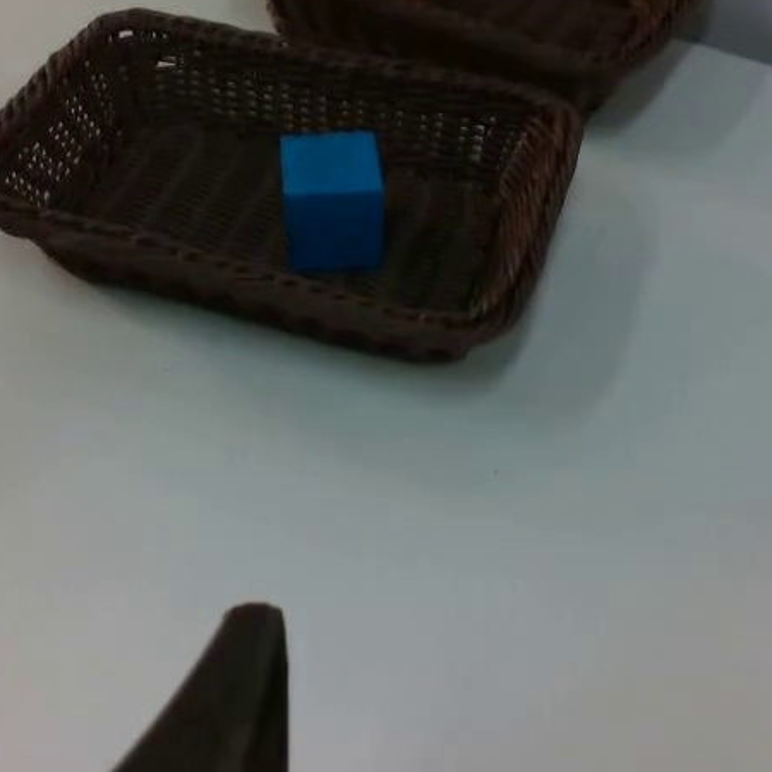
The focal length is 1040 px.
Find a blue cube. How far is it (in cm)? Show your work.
Location: (331, 180)
Endpoints: (332, 132), (332, 270)
Size in the image = 270 − 132 = 138 px
Actual size ≈ 7.0 cm
Distance = focal length × actual size / size in the image = 1040 × 7.0 / 138 = 52.8 cm
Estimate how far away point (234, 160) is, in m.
0.608
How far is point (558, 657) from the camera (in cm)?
41.3
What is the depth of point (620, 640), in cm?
41.8
